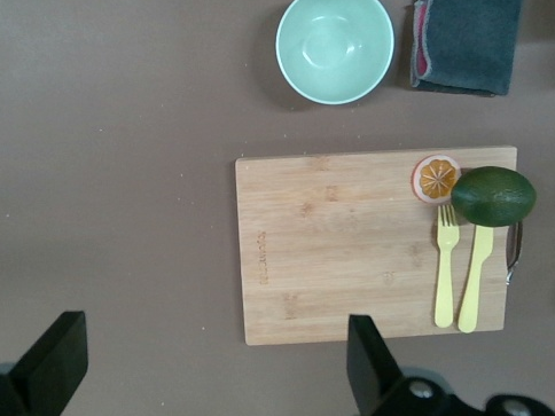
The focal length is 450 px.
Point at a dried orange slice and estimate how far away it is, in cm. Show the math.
Position in the image: (437, 172)
Opposite edges: (423, 201), (444, 156)
Size in pixels = √((444 - 423)² + (201 - 156)²) = 50 px
Physical size ≈ 5.7 cm
Depth = focal length × physical size / size in pixels = 450 × 5.7 / 50 = 51.3 cm
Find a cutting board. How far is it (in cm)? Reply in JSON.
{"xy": [337, 235], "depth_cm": 52.9}
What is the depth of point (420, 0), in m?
0.48
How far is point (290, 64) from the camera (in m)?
0.48
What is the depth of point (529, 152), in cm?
52.6
